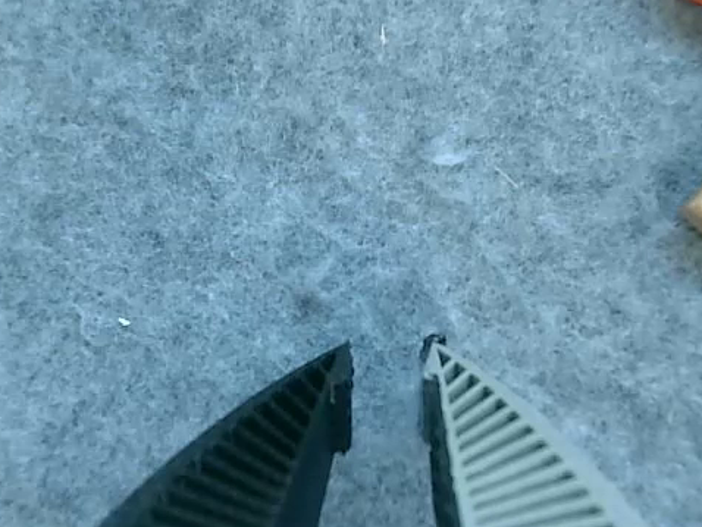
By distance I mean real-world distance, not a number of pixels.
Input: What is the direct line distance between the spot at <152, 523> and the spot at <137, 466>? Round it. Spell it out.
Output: seven centimetres
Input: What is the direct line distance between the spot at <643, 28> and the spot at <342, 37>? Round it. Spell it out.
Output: six centimetres
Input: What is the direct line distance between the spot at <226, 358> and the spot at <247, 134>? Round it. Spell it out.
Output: five centimetres
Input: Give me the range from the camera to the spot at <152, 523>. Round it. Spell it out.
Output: eight centimetres
